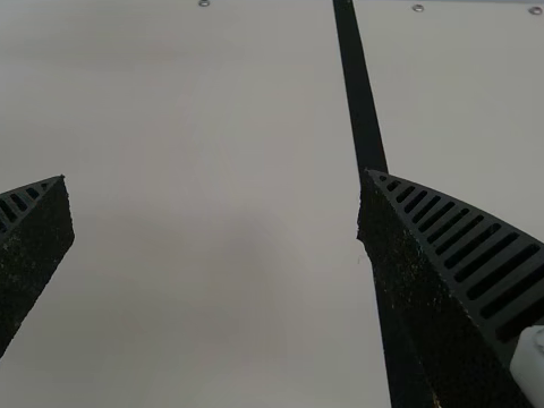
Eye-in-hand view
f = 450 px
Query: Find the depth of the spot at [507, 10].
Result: 545 mm
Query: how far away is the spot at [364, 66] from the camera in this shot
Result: 465 mm
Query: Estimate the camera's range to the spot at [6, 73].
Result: 432 mm
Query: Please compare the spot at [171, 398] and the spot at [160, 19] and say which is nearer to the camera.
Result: the spot at [171, 398]
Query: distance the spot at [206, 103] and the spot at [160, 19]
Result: 161 mm
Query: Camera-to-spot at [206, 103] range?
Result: 418 mm
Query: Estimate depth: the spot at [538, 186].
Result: 378 mm
